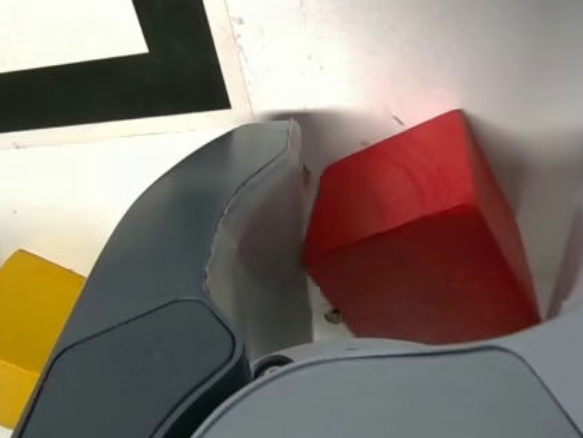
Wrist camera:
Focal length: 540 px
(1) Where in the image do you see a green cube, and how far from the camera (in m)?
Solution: green cube not visible
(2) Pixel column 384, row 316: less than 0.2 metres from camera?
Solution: yes
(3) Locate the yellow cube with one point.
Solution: column 0, row 336
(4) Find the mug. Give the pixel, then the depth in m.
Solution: mug not visible
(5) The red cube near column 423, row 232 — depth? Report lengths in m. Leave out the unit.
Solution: 0.113
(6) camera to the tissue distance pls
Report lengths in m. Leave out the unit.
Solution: not in view
